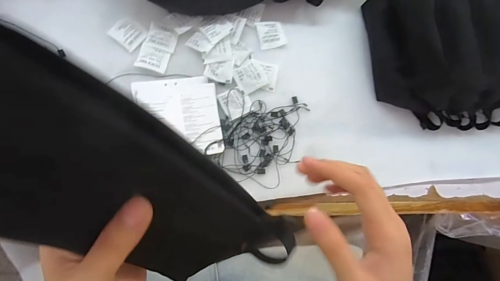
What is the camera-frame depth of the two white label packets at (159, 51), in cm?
38.9
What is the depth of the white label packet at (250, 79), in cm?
39.8
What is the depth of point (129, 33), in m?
0.382
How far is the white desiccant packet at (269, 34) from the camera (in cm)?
42.0
